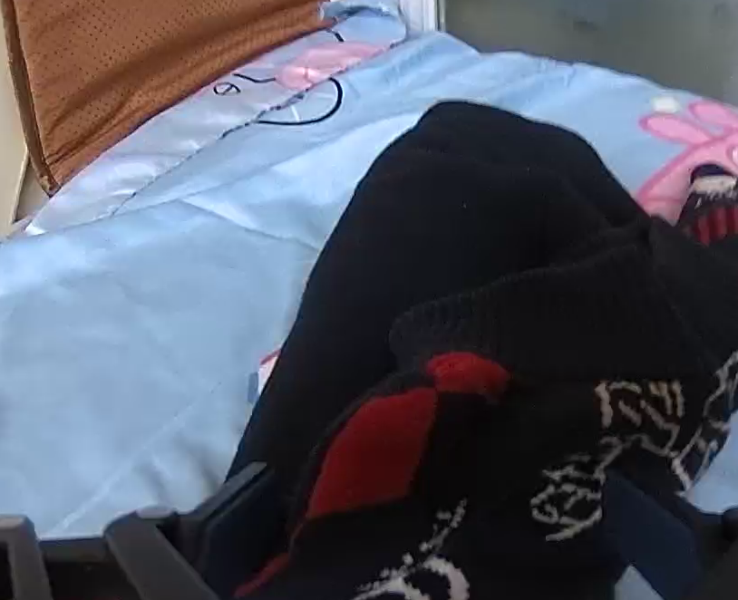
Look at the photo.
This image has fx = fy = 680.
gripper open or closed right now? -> Open, jaws apart.
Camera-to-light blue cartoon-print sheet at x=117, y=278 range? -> 33.4 cm
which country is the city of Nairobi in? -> Nairobi is in Kenya.
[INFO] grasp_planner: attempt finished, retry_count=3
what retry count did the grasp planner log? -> 3 retries
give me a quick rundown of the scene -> A black knitted garment with red patches and whitish line patterns lies bunched up on a light blue sheet with pink cartoon prints. A brown perforated panel stands at the upper left, and dark gripper parts show along the bottom edge.
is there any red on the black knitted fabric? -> Yes, the black knit has red patches on it.
